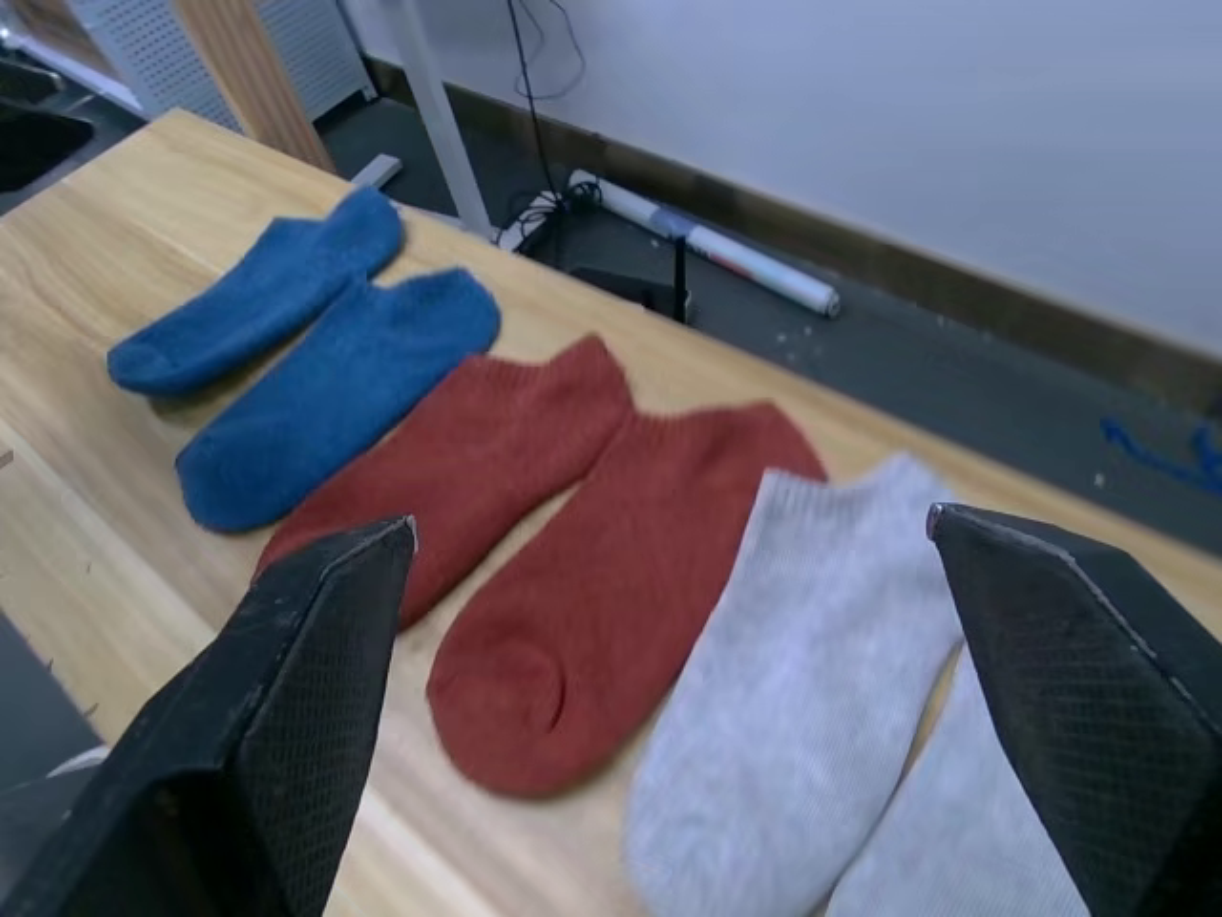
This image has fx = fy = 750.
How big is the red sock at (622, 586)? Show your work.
Physical size ~ 18.4 cm
Endpoints: (462, 769), (776, 412)
Size in pixels = sqrt((776 - 462)**2 + (769 - 412)**2) = 475 px
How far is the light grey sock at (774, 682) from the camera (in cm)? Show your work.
Physical size ~ 7.3 cm
Endpoints: (696, 648), (910, 741)
Size in pixels = sqrt((910 - 696)**2 + (741 - 648)**2) = 233 px
Depth = focal length * physical size / size in pixels = 750 * 7.3 / 233 = 23.5 cm
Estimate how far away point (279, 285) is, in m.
0.417
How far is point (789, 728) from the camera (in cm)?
23.7
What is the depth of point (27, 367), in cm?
42.2
